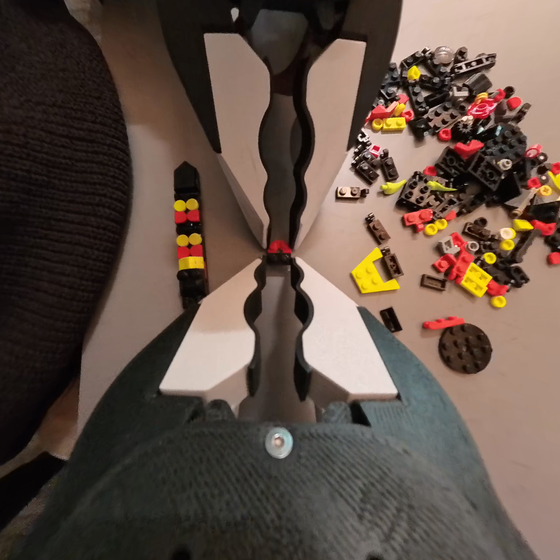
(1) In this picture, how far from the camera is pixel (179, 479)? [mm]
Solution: Roughly 45 mm
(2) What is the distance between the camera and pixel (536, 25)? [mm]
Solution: Roughly 188 mm
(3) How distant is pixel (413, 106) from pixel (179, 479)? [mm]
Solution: Roughly 245 mm
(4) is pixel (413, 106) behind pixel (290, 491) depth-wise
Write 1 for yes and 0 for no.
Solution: 1
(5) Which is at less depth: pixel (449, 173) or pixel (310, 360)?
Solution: Pixel (310, 360)
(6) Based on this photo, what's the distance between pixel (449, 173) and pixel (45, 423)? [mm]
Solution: Roughly 349 mm
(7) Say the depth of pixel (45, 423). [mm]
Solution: Roughly 177 mm
